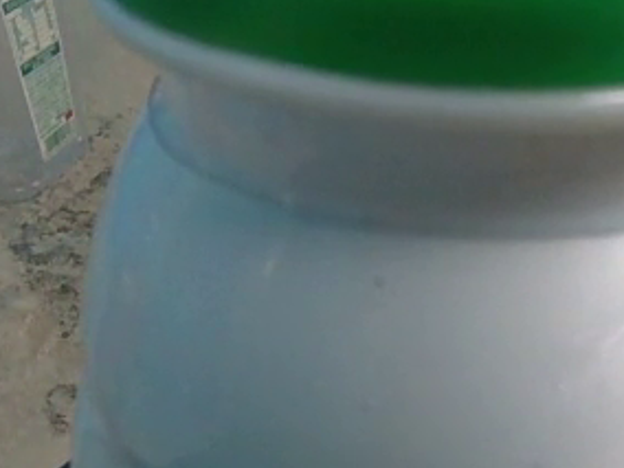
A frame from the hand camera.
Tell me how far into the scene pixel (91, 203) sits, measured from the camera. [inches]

It's about 14.6 inches away.

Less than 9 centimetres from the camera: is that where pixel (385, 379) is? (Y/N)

Y

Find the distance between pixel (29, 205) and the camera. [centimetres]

The camera is 37.2 centimetres from pixel (29, 205).

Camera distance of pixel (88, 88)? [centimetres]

Maybe 45.9 centimetres.

